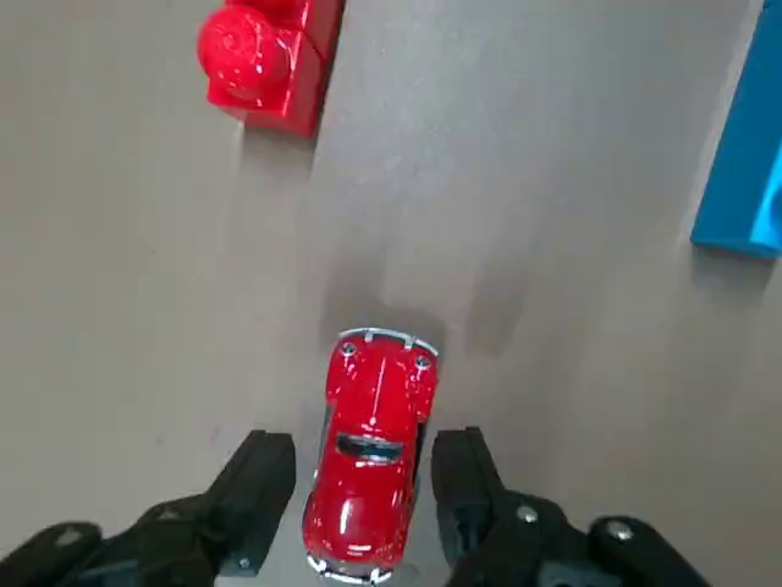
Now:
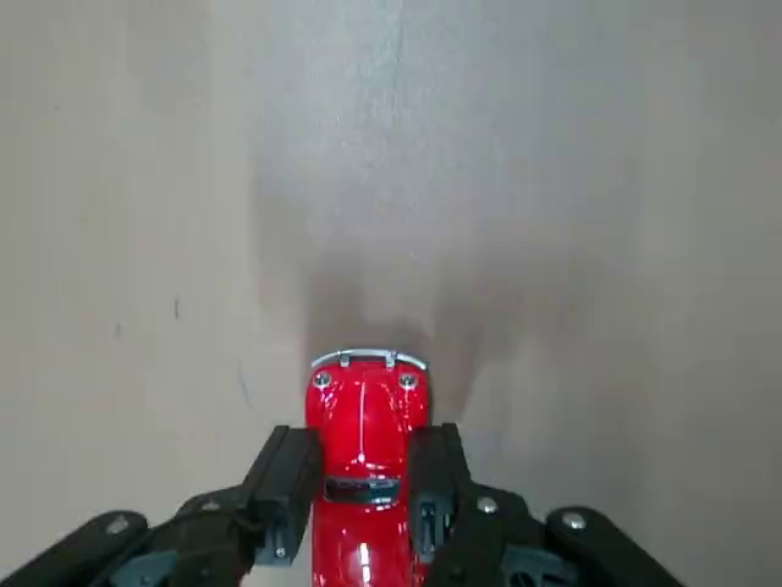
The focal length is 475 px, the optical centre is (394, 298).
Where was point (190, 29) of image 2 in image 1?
[286, 219]
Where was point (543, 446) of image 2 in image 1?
out of view
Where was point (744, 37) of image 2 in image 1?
[710, 342]
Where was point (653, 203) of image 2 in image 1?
[617, 444]
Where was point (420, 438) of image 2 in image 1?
on the gripper
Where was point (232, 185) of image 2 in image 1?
[290, 348]
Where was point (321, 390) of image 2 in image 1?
moved
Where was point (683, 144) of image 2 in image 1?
[650, 407]
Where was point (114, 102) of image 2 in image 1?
[207, 257]
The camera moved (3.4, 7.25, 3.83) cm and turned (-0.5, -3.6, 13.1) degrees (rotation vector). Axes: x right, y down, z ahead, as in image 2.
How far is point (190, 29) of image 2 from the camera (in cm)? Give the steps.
Match in image 1: (286, 219)
Lens distortion: small
Corrected for the turn = (286, 219) rotated by (0.5, 3.6, -13.1) degrees = (301, 239)
Parallax in y = 239 - 29 = 210 px
Pixels from centre = 239 - 298 = -59 px
Depth = (focal length * move down - pixels from centre * move ahead) / parallax = (475 * 7.25 - (-59) * 3.83) / 210 = (3443.75 - (-225.97)) / 210 = 3669.72 / 210 = 17.5 cm
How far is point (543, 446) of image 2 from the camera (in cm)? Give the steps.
Match in image 1: out of view, so can't triangulate
Estimated depth: about 18.3 cm
